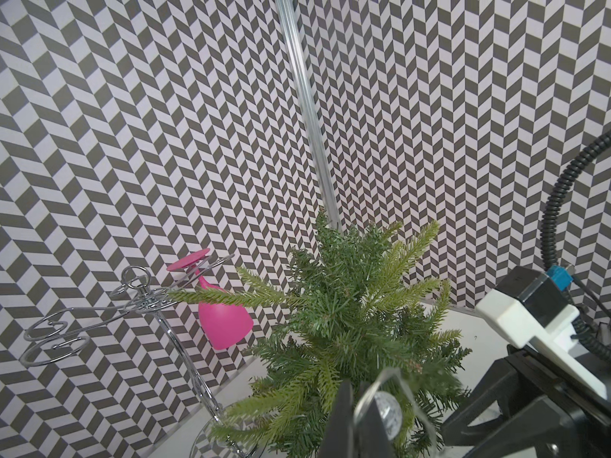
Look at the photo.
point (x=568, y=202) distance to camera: 431 millimetres.
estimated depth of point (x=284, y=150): 750 millimetres.
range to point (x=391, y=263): 256 millimetres.
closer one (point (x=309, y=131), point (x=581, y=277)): Point (x=581, y=277).
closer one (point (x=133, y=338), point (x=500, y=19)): Point (x=500, y=19).
